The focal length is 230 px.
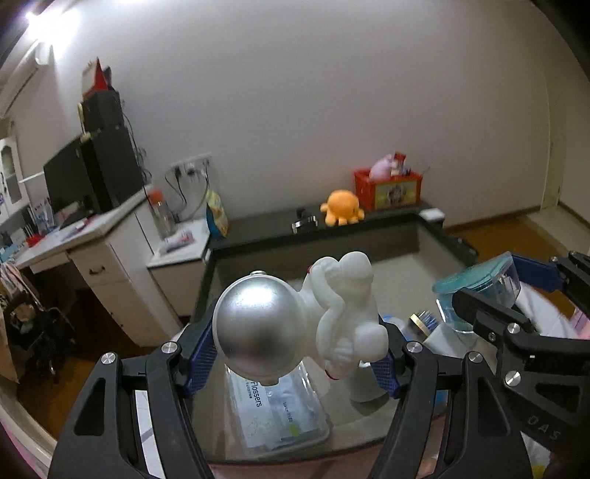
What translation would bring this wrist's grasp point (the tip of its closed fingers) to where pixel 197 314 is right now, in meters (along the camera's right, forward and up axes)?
(-0.082, 0.054, -0.029)

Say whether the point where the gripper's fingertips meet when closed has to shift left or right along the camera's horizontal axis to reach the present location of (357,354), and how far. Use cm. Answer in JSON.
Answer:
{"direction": "right", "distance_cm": 2.2}

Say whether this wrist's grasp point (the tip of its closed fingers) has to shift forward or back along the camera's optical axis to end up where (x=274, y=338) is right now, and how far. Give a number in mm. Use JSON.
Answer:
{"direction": "back", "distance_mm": 59}

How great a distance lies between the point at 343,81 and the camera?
0.929m

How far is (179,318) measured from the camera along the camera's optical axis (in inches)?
43.23

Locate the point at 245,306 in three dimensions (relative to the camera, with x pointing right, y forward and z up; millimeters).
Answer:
(-16, 78, -23)

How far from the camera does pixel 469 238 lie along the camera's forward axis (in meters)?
1.361

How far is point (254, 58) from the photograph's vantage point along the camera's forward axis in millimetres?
831

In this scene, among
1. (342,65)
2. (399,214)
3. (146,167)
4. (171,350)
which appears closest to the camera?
(171,350)

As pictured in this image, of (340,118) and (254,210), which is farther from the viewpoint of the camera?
(254,210)

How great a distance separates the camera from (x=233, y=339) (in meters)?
0.075

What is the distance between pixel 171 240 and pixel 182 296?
28.9 centimetres

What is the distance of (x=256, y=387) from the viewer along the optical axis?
0.138m

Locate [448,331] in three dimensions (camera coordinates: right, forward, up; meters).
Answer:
(0.125, 0.136, -0.070)

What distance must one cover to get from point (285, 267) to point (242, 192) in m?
0.987

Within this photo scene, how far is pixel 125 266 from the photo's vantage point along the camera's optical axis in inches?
29.68

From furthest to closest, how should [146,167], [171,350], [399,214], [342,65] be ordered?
[146,167]
[342,65]
[399,214]
[171,350]

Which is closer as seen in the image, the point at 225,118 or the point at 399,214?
the point at 399,214

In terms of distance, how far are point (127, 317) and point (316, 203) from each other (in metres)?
1.193

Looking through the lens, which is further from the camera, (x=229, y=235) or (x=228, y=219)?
(x=228, y=219)

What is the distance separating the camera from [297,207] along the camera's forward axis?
1.265 meters

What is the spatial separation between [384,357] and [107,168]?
44.65 inches

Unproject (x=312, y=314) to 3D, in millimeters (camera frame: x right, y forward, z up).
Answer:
(8, 76, -25)

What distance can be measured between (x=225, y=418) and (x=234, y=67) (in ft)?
4.079

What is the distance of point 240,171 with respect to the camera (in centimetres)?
113.2

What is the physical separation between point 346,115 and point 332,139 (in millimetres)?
156

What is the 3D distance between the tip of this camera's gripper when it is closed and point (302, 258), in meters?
0.153
